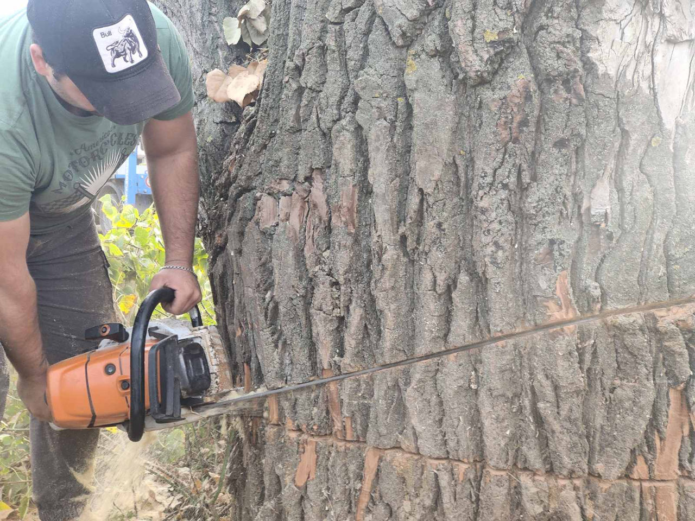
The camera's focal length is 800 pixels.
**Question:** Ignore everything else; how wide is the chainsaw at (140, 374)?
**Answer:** 0.8 ft

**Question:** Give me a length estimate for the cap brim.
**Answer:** 0.6 ft

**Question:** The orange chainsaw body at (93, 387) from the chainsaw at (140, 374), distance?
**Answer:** 0.4 ft

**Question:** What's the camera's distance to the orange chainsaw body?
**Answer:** 5.4 ft

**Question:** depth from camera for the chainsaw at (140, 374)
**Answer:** 5.3 ft

